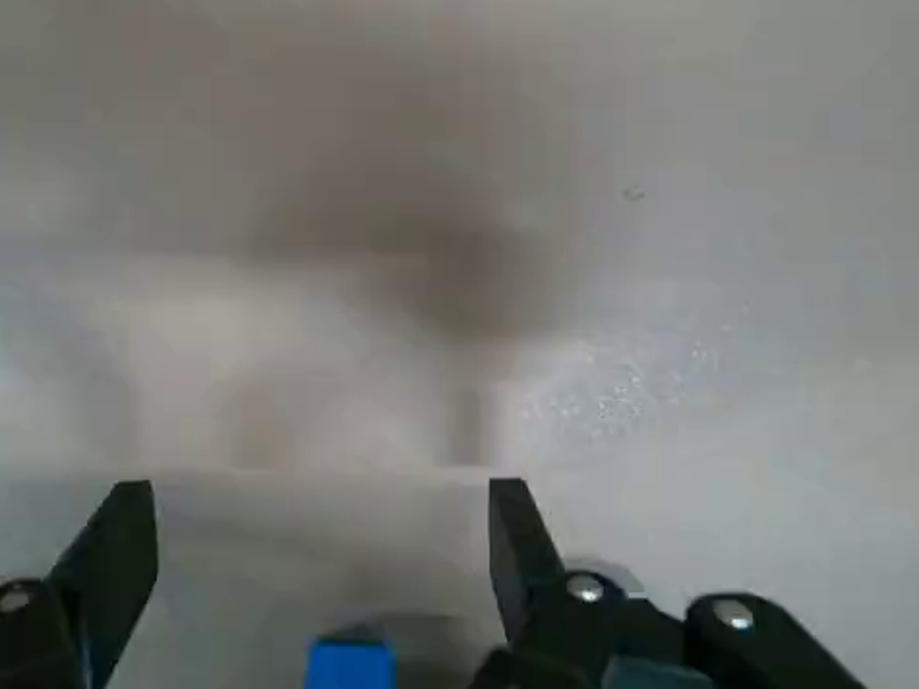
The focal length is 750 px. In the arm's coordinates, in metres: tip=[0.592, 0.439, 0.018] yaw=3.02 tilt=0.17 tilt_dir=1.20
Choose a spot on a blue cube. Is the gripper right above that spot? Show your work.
Blue cube: at (351, 670)
Going straight down, the gripper lands at: (331, 470)
Gap right in the picture: about 0.004 m
Gap up in the picture: about -0.044 m
Picture right, in the arm's axes = (cos(yaw), sin(yaw)) = (cos(3.02), sin(3.02)) = (-0.993, 0.121)
Picture up, in the arm's axes = (-sin(yaw), cos(yaw)) = (-0.121, -0.993)
Move = gap right * picture right + gap up * picture up = 0.004 * (-0.993, 0.121) + (-0.044) * (-0.121, -0.993) = (0.001, 0.044) m
New position = tip + move = (0.592, 0.439) + (0.001, 0.044) = (0.593, 0.483) m
Length of the move = sqrt(0.001^2 + 0.044^2) = 0.044 m
Lined up (within 0.02 m)? 0.044 >= 0.02, so no
